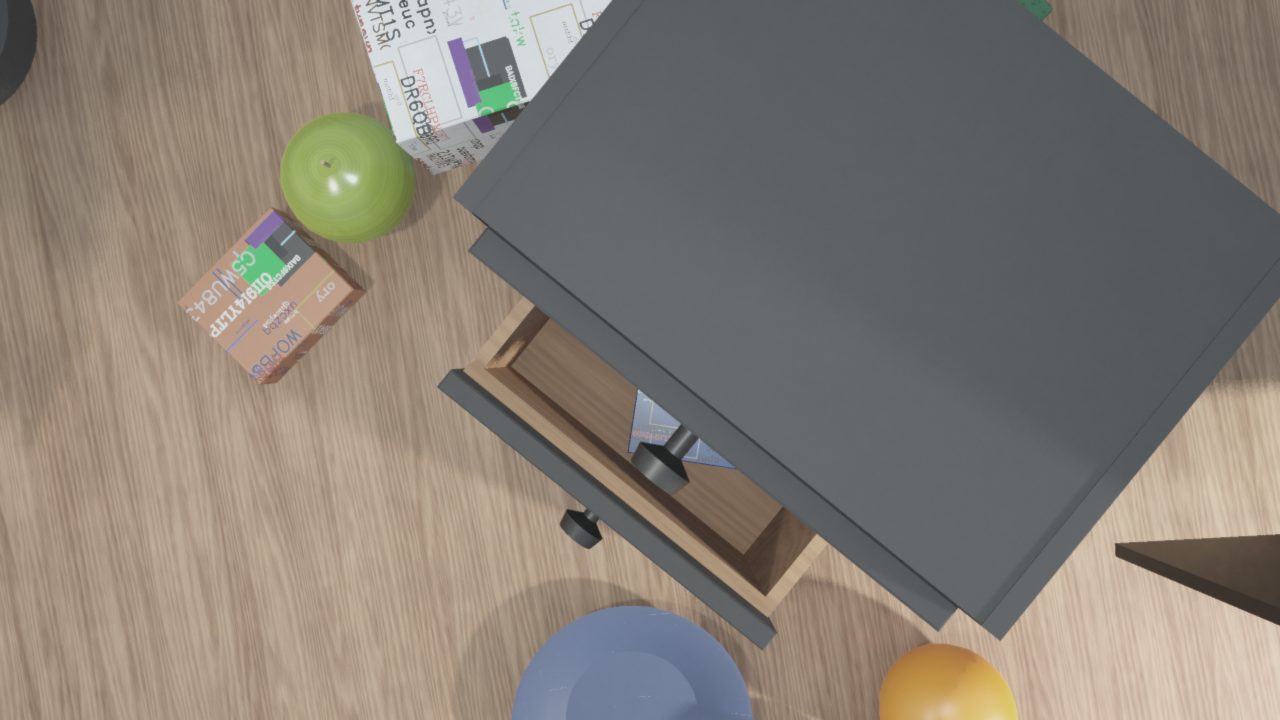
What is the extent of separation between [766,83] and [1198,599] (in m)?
0.51

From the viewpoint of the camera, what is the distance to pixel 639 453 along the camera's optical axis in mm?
372

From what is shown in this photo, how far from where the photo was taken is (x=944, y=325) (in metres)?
0.30

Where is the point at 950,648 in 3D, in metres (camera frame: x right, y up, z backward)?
(0.196, -0.182, -0.552)

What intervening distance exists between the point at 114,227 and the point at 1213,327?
0.63 meters

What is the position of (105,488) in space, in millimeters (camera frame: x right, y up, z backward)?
(-362, -87, -592)

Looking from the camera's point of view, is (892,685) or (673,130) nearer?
(673,130)

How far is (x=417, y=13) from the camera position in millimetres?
501

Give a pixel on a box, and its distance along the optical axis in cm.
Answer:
(271, 297), 56.4 cm

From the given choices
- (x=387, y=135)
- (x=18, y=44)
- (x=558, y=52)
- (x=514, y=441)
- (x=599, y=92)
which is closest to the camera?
(x=599, y=92)

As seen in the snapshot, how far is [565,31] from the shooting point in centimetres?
50.1

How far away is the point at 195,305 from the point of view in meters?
0.56

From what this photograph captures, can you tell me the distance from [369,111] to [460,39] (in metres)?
0.12

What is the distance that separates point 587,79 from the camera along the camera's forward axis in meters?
0.30

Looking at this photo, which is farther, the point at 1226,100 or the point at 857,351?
the point at 1226,100

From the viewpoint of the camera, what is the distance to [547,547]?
59.2 centimetres

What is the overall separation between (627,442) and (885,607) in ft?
0.68

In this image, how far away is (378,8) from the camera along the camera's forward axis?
50.1cm
